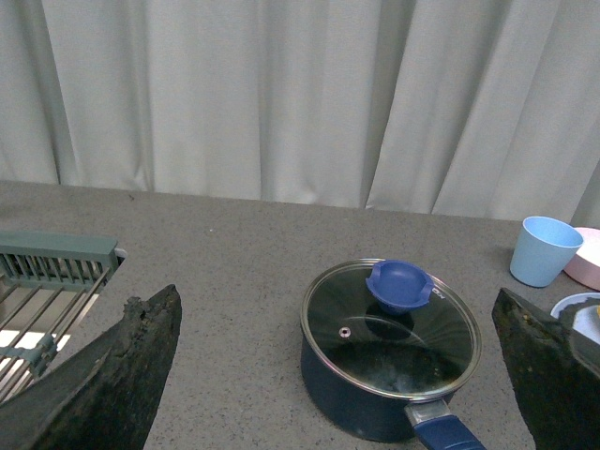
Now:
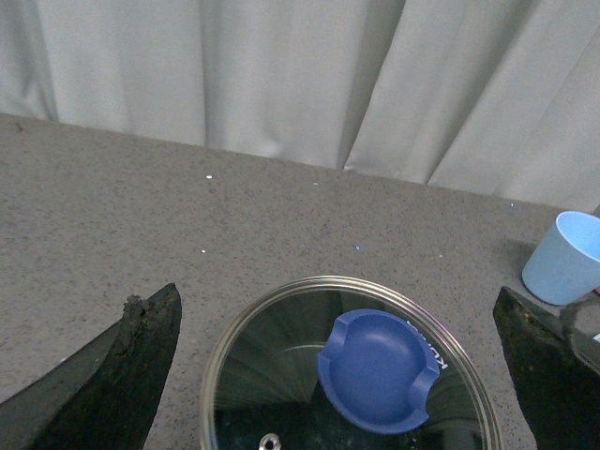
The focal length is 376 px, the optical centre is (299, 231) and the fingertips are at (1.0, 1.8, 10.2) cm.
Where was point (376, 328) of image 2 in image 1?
[396, 268]
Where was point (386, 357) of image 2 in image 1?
[404, 283]
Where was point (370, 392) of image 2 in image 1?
[397, 296]
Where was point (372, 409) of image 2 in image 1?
[399, 301]
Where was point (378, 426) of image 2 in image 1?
[404, 305]
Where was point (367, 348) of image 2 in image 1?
[392, 279]
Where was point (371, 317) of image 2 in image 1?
[393, 263]
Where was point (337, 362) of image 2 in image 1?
[377, 285]
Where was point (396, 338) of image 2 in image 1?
[408, 272]
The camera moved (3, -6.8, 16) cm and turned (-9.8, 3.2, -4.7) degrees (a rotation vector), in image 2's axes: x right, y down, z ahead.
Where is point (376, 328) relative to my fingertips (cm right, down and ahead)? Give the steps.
Same point in image 1: (396, 268)
Lens distortion: small
Without the rotation = (396, 268) rotated by (9.8, -3.2, 4.7) degrees = (373, 210)
Disparity in y = 210 − 328 = -118 px
Pixels from centre = 210 − 231 = -21 px
Depth = (focal length × move down − pixels from centre × move ahead) ÷ disparity = (376 × (-6.8) − (-21) × 16) ÷ (-118) = (-2556.8 − (-336)) ÷ (-118) = -2220.8 ÷ (-118) = 18.8 cm
Right of the camera = (x − centre x) × depth ÷ focal length = (376 − 299) × 18.8 ÷ 376 = 3.9 cm
Down from the camera = (y − centre y) × depth ÷ focal length = (328 − 231) × 18.8 ÷ 376 = 4.9 cm
Offset = (right, down, depth) − fingertips = (3.9, 4.9, 18.8) − (1.0, 1.8, 10.2) = (2.9, 3.1, 8.6) cm
Would closing now pinch that exact spot? no
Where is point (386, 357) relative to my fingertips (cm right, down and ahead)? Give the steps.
Same point in image 1: (404, 283)
Lens distortion: small
Without the rotation = (404, 283) rotated by (9.8, -3.2, 4.7) degrees = (379, 226)
Disparity in y = 226 − 357 = -131 px
Pixels from centre = 226 − 231 = -5 px
Depth = (focal length × move down − pixels from centre × move ahead) ÷ disparity = (376 × (-6.8) − (-5) × 16) ÷ (-131) = (-2556.8 − (-80)) ÷ (-131) = -2476.8 ÷ (-131) = 18.9 cm
Right of the camera = (x − centre x) × depth ÷ focal length = (386 − 299) × 18.9 ÷ 376 = 4.4 cm
Down from the camera = (y − centre y) × depth ÷ focal length = (357 − 231) × 18.9 ÷ 376 = 6.3 cm
Offset = (right, down, depth) − fingertips = (4.4, 6.3, 18.9) − (1.0, 1.8, 10.2) = (3.4, 4.5, 8.7) cm
Would closing now pinch that exact spot? no
